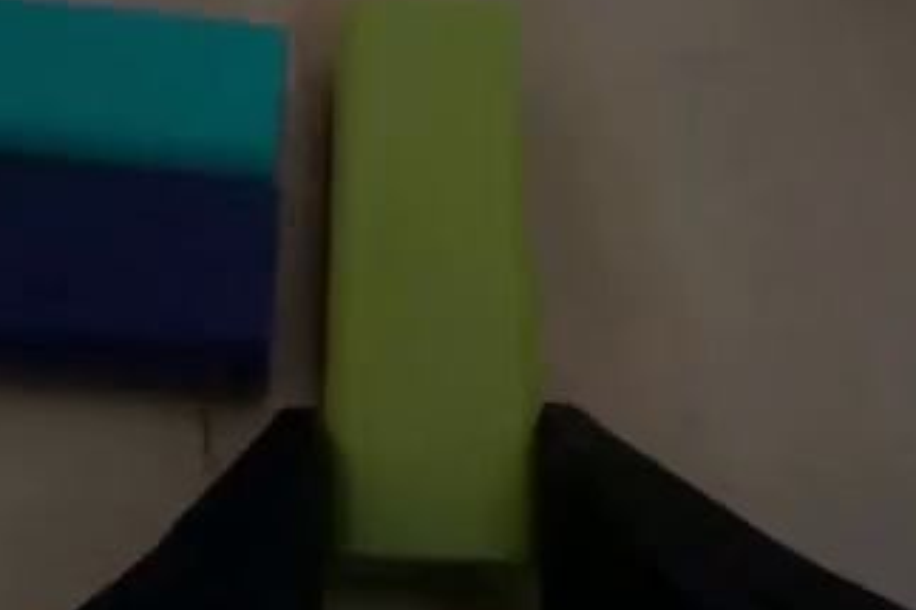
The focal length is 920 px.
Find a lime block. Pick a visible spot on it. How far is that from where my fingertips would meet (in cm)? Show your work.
Where the fingertips would meet: pixel (431, 453), depth ≈ 11.0 cm
Lime block: pixel (426, 270), depth ≈ 10.5 cm
Forward = object depth - fingertip depth = 10.5 - 11.0 = -0.5 cm
Right of the fingertips ≈ -0.1 cm
Down from the fingertips ≈ -2.2 cm
Straight-line distance = √(forward² + right² + down²) = √((-0.5)² + (-0.1)² + (-2.2)²) = 2.3 cm
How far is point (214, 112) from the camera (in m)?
0.112
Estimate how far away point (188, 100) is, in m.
0.113
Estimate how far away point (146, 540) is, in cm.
10.2
